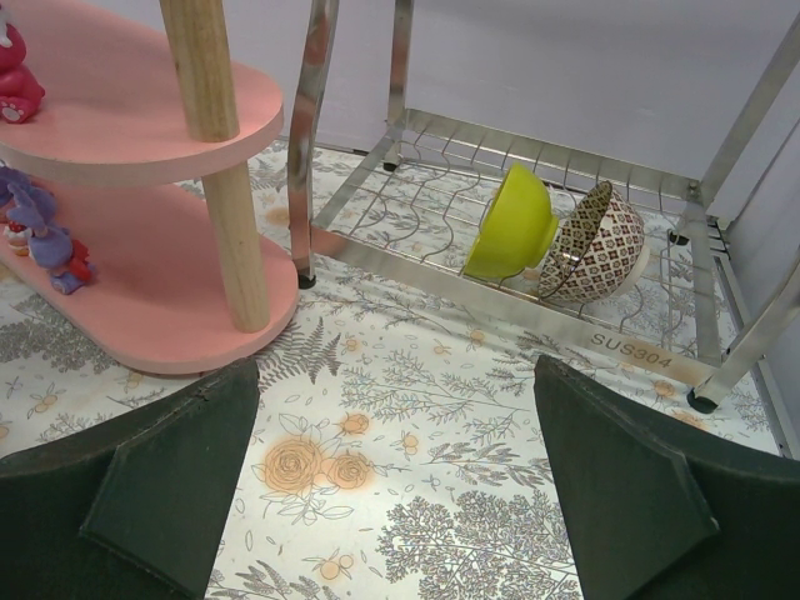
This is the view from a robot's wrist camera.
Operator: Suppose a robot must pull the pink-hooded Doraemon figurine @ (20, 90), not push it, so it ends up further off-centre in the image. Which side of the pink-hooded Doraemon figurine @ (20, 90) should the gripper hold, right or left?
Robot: left
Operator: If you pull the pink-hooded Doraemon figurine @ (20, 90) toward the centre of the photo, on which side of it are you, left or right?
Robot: right
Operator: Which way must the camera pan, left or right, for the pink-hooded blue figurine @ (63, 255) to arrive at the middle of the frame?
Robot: left
